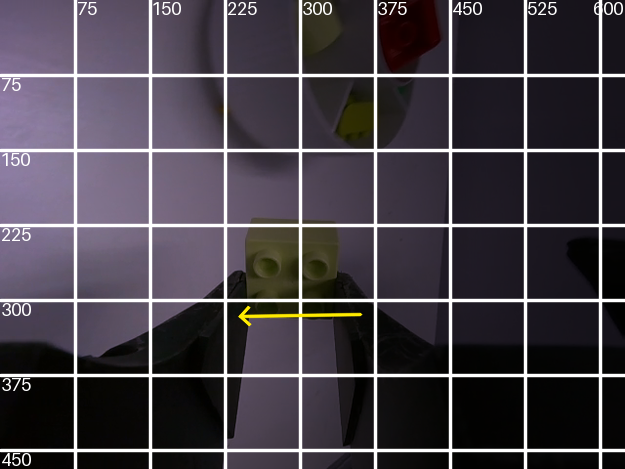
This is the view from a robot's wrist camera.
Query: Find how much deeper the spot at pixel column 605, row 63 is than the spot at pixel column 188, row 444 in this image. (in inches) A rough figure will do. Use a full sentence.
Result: From the camera, the spot at pixel column 605, row 63 is more distant than the spot at pixel column 188, row 444 by 18 inches.
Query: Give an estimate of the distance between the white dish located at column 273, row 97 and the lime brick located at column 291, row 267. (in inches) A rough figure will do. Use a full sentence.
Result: Taking depth into account, the white dish located at column 273, row 97 and the lime brick located at column 291, row 267 are 6 inches apart.
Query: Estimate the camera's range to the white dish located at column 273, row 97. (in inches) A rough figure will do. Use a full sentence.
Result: In this image, the depth of the white dish located at column 273, row 97 is roughly 9 inches.
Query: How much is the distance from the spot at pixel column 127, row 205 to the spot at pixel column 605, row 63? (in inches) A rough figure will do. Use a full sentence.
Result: Between the spot at pixel column 127, row 205 and the spot at pixel column 605, row 63, the distance is 26 inches.
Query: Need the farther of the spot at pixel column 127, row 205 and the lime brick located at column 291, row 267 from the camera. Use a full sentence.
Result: From the camera's viewpoint, the farther of the spot at pixel column 127, row 205 and the lime brick located at column 291, row 267 is the spot at pixel column 127, row 205.
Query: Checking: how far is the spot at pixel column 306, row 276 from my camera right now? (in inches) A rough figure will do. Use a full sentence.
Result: From the viewpoint of this photo, the spot at pixel column 306, row 276 is 5 inches away.
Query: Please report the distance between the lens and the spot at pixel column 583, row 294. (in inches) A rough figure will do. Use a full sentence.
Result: As far as I can tell, the spot at pixel column 583, row 294 is 23 inches from the camera.
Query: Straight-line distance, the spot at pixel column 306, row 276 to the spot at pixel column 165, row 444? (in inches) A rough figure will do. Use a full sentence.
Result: Measured in 3D, the distance from the spot at pixel column 306, row 276 to the spot at pixel column 165, row 444 is 3 inches.
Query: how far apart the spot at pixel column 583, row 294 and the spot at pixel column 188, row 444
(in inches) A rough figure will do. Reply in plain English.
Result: Straight-line distance, the spot at pixel column 583, row 294 to the spot at pixel column 188, row 444: 26 inches.
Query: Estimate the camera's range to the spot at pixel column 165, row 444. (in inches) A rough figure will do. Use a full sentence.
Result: In camera coordinates, the spot at pixel column 165, row 444 has a depth of 3 inches.
